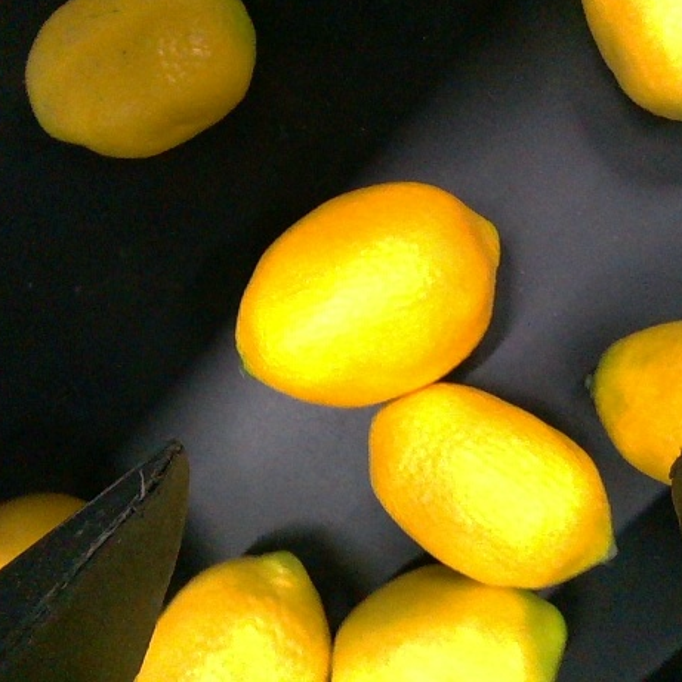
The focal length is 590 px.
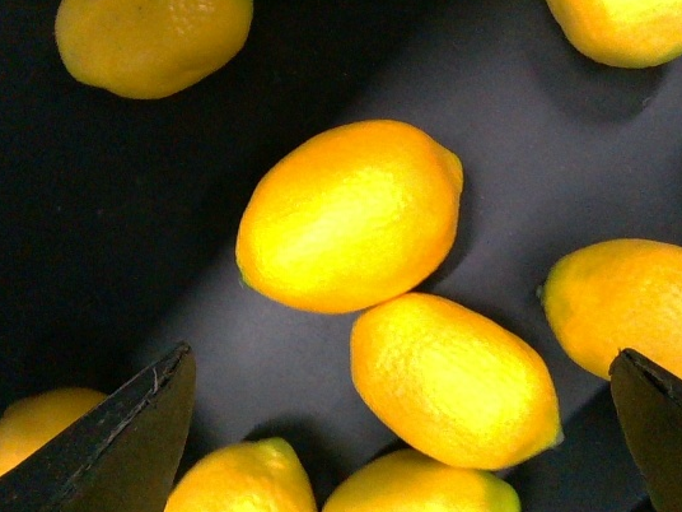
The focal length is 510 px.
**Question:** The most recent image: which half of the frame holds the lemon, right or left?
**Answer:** left

